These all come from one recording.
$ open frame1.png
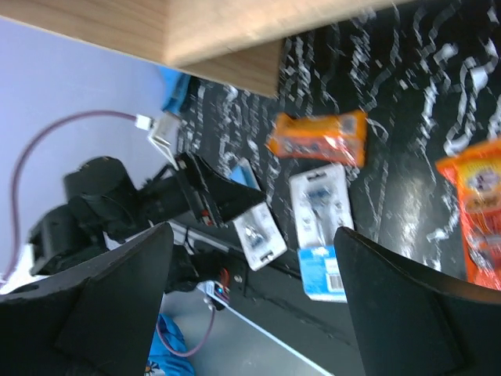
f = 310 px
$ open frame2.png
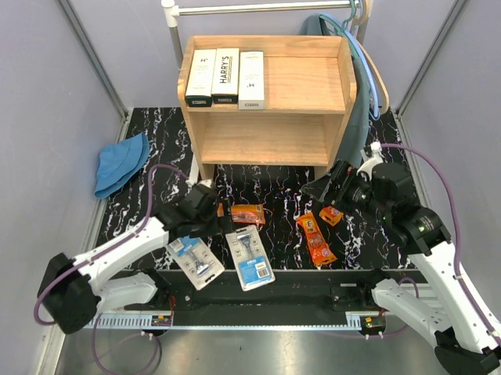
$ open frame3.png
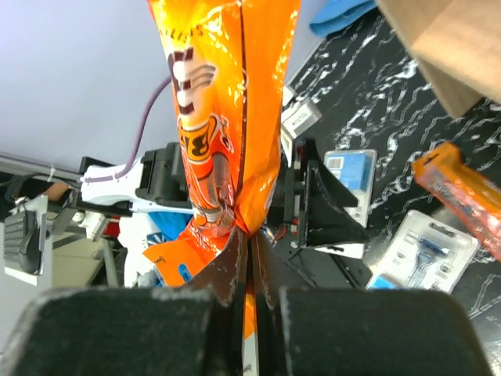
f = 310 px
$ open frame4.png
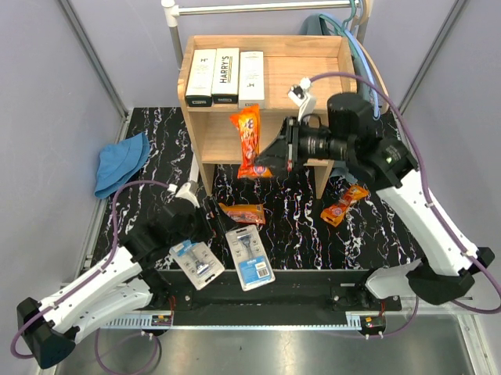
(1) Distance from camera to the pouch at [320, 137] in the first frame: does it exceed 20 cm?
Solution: yes
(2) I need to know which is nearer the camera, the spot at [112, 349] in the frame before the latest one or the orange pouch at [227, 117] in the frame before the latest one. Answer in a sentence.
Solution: Measured from the camera, the closer of the spot at [112, 349] in the frame before the latest one and the orange pouch at [227, 117] in the frame before the latest one is the spot at [112, 349] in the frame before the latest one.
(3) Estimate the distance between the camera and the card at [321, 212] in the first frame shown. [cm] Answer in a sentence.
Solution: The camera is separated from the card at [321, 212] in the first frame shown by 46.9 cm.
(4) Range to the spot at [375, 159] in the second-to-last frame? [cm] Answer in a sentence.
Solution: The estimated depth of the spot at [375, 159] in the second-to-last frame from the camera is 55.5 cm.
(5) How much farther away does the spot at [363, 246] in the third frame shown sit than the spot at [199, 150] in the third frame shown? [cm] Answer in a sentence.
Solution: Compared with the spot at [199, 150] in the third frame shown, the spot at [363, 246] in the third frame shown is farther from the lens by 42.0 cm.
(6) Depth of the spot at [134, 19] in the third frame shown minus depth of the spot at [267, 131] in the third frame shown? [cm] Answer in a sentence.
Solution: From the viewpoint, the spot at [134, 19] in the third frame shown is farther than the spot at [267, 131] in the third frame shown by approximately 47.0 cm.
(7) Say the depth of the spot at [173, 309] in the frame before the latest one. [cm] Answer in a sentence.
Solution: The camera is separated from the spot at [173, 309] in the frame before the latest one by 3.9 cm.
